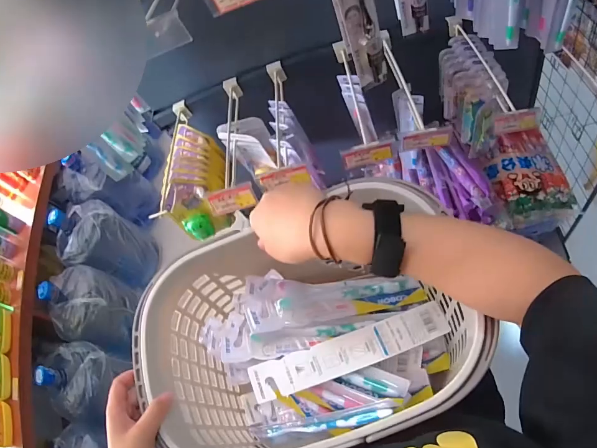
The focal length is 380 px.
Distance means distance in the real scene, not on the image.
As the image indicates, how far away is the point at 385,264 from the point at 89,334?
108.4 cm

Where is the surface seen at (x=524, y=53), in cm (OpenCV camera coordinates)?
(52.1, -42.9, 73.2)

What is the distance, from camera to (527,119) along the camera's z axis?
1.615ft

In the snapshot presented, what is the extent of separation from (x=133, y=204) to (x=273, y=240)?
1315mm

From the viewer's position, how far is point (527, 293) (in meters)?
0.249

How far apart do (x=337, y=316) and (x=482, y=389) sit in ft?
0.625

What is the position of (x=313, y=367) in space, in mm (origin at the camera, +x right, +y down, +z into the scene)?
(14, 154, 393)

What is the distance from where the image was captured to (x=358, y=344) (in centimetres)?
40.5

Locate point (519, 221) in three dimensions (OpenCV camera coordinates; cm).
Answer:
(51.5, -1.7, 79.1)

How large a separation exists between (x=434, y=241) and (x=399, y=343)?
0.178 meters

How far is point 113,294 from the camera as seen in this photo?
3.642ft

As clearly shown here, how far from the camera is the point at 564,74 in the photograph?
65.8 centimetres

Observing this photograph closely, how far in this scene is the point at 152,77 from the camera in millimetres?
741

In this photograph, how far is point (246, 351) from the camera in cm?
41.6

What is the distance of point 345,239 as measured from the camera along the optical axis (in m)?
0.298

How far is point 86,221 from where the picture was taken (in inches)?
44.73
